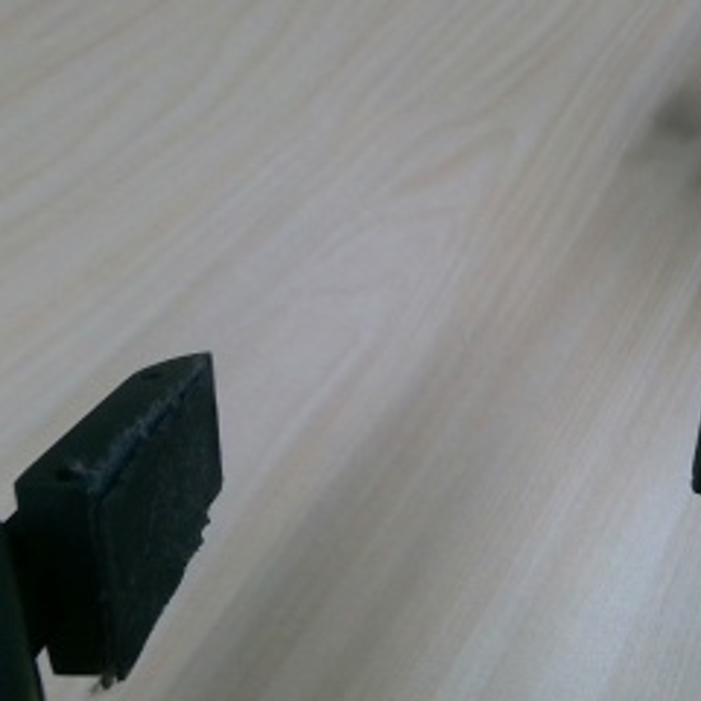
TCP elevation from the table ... 9.7 cm
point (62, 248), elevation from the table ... 0.0 cm
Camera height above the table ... 19.8 cm
